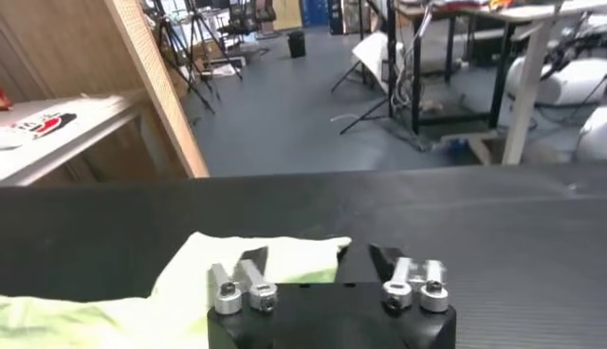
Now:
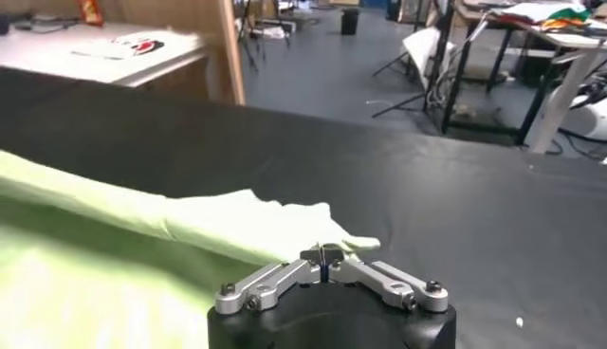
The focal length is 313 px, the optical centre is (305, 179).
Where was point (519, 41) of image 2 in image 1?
[462, 27]
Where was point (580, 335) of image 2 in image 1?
out of view
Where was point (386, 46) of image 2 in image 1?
[337, 60]
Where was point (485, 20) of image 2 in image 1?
[428, 13]
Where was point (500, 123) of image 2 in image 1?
[469, 110]
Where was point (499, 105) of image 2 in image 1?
[462, 92]
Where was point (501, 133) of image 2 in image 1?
[473, 120]
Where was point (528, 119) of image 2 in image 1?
[496, 100]
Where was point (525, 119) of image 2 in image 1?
[493, 102]
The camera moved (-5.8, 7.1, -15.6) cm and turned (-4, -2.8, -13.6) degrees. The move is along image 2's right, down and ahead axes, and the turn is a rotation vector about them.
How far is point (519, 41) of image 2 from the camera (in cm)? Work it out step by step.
Match in image 1: (462, 27)
Lens distortion: small
Corrected for the turn = (462, 27) rotated by (4, 2.8, 13.6) degrees = (524, 41)
Shift in x = 524 - 519 = 5 px, too small to triangulate
Depth by eye: about 345.0 cm
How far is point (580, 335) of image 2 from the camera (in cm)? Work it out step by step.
Match in image 1: out of view, so can't triangulate
Depth by eye: about 25.8 cm
